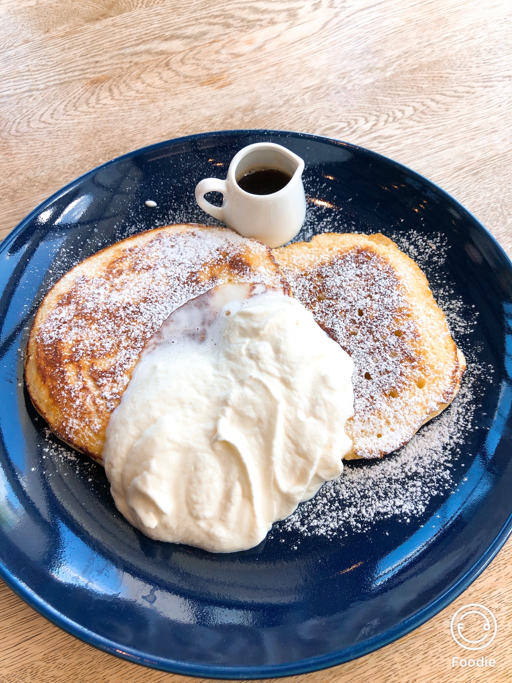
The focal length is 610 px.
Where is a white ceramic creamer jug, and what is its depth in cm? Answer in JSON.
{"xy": [259, 207], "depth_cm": 32.5}
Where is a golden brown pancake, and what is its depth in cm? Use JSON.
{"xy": [123, 319], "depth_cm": 31.7}
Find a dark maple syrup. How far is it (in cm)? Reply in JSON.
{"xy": [263, 180], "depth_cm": 33.9}
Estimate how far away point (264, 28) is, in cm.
42.4
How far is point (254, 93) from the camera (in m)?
0.403
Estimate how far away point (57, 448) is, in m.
0.305
